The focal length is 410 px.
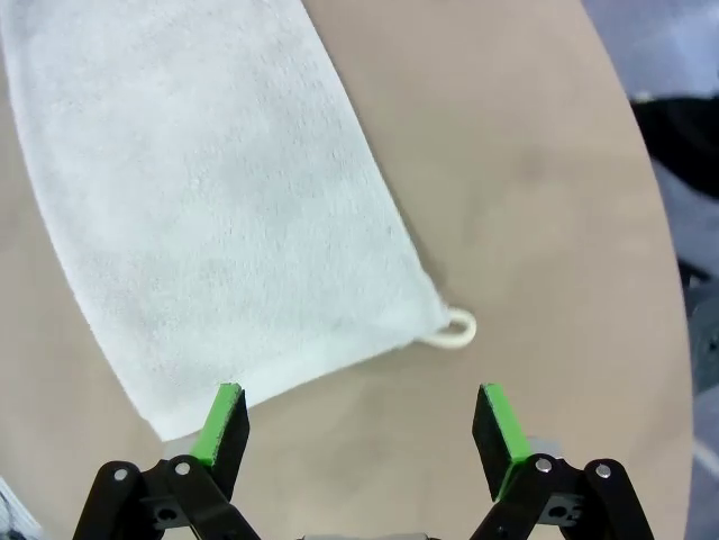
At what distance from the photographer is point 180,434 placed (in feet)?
0.740

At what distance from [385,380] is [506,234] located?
0.101 metres

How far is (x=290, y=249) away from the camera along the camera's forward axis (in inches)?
7.92

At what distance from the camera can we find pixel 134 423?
0.225 metres

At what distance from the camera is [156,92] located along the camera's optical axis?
0.600 ft

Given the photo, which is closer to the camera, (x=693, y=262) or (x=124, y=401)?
(x=124, y=401)

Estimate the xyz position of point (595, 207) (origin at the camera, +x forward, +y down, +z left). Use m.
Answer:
(0.199, -0.040, -0.130)

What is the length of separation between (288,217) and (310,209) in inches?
0.47

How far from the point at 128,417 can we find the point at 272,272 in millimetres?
143

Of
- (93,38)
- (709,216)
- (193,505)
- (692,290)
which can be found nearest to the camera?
(193,505)

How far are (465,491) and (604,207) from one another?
0.642 feet

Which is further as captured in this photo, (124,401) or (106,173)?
(124,401)

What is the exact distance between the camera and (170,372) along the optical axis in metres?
0.216

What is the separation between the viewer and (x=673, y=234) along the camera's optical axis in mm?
1079

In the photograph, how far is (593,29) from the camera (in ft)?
0.580

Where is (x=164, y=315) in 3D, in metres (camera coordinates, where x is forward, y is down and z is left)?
(0.208, 0.020, 0.109)

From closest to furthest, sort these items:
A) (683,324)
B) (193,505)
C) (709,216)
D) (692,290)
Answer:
(193,505) → (683,324) → (692,290) → (709,216)

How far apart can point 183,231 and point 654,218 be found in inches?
10.65

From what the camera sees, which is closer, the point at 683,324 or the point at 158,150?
the point at 158,150

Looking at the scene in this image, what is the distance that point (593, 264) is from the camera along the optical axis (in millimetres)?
206

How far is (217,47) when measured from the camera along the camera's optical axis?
179mm

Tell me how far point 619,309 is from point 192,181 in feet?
0.829

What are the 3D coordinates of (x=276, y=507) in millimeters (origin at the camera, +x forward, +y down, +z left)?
(239, 153, 56)
